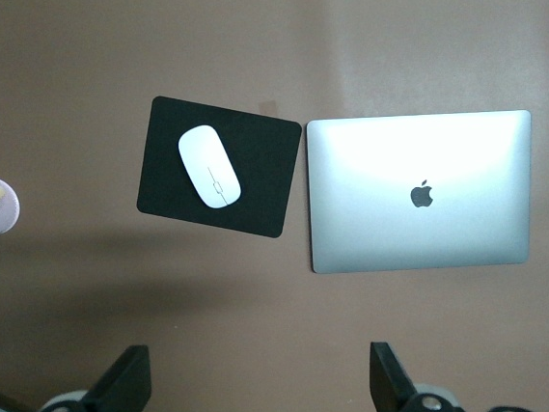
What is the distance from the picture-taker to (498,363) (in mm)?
532

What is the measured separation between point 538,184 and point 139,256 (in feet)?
1.864

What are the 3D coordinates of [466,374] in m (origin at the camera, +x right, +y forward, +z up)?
(0.283, 0.536, -0.249)

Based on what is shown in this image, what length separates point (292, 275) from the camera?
0.530 m

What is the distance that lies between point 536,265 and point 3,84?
782mm

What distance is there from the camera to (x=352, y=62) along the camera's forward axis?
49.7 cm

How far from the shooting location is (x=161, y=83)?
50.9 cm

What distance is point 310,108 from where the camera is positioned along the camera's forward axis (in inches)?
19.87

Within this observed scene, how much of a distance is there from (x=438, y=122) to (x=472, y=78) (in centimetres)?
7.5

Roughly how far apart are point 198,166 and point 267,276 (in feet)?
0.592

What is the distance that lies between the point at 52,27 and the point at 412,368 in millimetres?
691

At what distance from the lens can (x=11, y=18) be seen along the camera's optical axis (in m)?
0.507

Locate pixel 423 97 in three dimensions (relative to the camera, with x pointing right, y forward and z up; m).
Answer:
(0.200, 0.498, 0.146)

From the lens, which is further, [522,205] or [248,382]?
[248,382]

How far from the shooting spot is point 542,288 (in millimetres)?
518

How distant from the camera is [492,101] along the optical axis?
0.495m

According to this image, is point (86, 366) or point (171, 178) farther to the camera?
point (86, 366)

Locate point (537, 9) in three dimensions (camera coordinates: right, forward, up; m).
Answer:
(0.347, 0.481, 0.259)

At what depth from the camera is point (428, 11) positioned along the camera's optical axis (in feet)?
1.596

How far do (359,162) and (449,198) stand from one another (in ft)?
0.435

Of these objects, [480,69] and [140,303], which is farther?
[140,303]
